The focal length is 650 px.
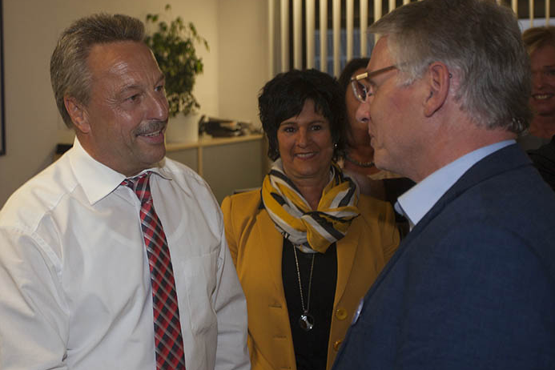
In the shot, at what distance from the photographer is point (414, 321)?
1043 mm

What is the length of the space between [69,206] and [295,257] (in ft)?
3.29

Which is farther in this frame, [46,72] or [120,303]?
[46,72]

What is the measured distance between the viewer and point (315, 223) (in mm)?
2296

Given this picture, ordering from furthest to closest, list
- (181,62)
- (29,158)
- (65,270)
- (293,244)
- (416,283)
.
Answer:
(181,62), (29,158), (293,244), (65,270), (416,283)

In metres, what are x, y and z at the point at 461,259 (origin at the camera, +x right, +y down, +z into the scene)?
(0.28, 0.12, 1.01)

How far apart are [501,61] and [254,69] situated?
5.28 meters

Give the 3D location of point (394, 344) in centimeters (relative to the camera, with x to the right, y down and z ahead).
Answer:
(20, 27, 111)

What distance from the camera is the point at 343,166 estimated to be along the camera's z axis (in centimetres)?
327

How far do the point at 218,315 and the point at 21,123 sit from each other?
2695mm

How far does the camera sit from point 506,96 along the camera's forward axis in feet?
4.04

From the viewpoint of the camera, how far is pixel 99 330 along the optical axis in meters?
1.52

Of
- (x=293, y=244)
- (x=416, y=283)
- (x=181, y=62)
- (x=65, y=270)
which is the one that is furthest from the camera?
(x=181, y=62)

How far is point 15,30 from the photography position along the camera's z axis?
394cm

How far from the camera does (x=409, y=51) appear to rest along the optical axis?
1265mm

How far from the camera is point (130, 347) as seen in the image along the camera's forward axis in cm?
155

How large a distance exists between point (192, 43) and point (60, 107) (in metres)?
4.17

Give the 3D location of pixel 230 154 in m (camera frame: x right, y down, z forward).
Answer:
(-0.41, -0.27, 5.63)

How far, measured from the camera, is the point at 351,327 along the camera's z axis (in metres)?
1.23

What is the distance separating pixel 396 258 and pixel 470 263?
7.3 inches

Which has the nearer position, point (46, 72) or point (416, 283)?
point (416, 283)

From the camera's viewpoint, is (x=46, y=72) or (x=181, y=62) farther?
(x=181, y=62)

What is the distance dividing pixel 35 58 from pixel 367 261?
2.78 meters
